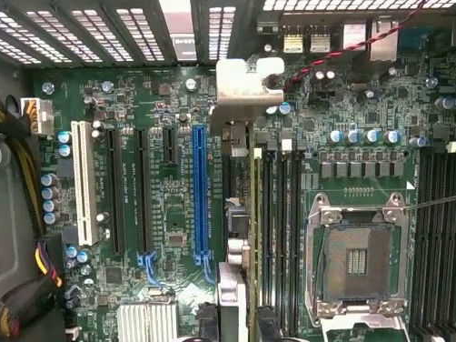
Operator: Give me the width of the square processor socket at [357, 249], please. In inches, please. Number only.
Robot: 2
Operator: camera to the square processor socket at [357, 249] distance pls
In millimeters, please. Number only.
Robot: 267
